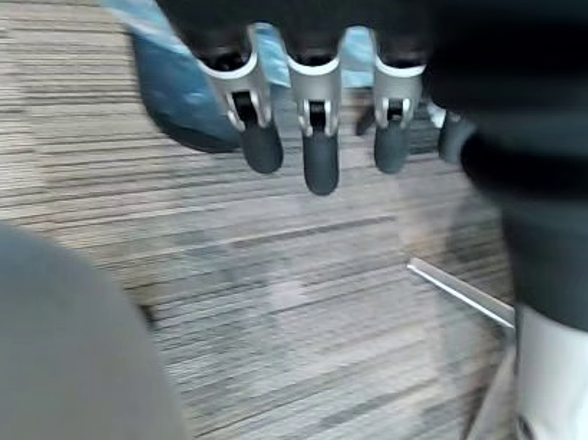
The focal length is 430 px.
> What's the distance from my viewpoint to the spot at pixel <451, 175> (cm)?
Looks like 77.1 cm.
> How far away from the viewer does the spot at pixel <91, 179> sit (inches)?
Roughly 23.1 in.
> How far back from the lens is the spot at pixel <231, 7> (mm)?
Looks like 79 mm.
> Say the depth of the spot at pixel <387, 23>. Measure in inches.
Its depth is about 2.7 in.
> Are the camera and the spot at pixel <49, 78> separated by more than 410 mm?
yes
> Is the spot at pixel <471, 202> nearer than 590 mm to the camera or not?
no
